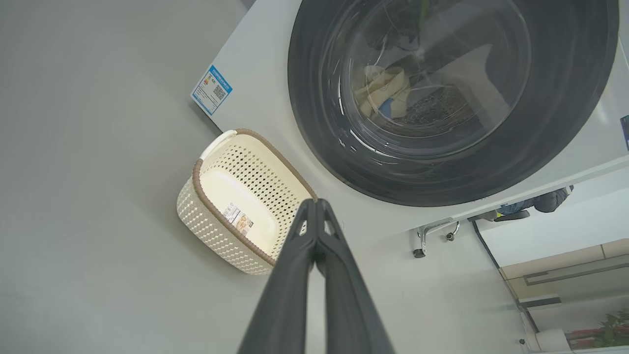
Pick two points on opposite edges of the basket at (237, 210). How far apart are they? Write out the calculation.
True size ≈ 24.3 cm
Opposite edges: (211, 249), (277, 151)
Apparent size = sqrt((277 - 211)^2 + (249 - 151)^2) = 118 px
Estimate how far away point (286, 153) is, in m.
0.56
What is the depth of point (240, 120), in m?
0.56
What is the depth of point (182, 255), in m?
0.43
